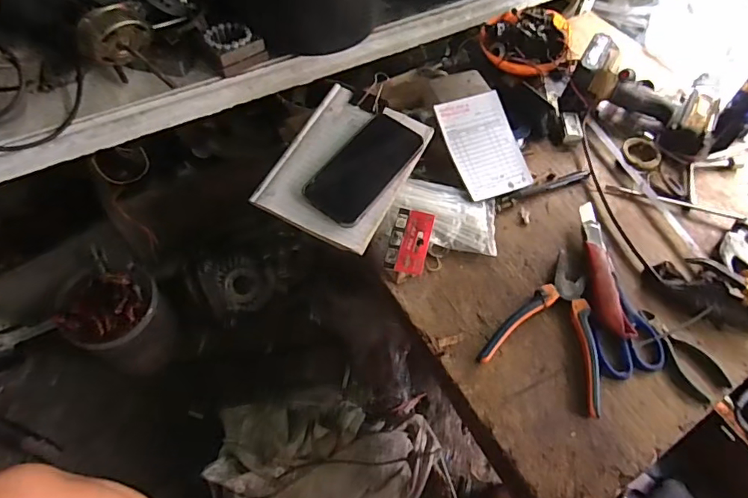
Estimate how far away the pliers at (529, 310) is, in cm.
55.7
